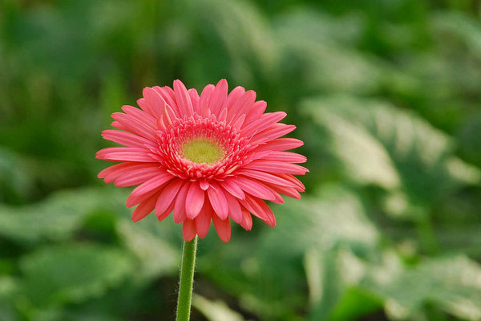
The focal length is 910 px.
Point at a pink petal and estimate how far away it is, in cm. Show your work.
Pixel: (276, 167)
Endpoints: (245, 165), (308, 170)
Span in pixels = sqrt((308 - 245)^2 + (170 - 165)^2) = 63 px
Actual span ≈ 2.9 cm
Distance = focal length * actual span / span in pixels = 910 * 2.9 / 63 = 41.9 cm
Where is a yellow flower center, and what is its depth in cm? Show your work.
Pixel: (203, 151)
Endpoints: (182, 148), (224, 153)
Span in pixels = sqrt((224 - 182)^2 + (153 - 148)^2) = 42 px
Actual span ≈ 2.2 cm
Distance = focal length * actual span / span in pixels = 910 * 2.2 / 42 = 47.7 cm
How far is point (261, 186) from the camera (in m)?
0.417
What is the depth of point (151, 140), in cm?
44.0
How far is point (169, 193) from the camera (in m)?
0.414
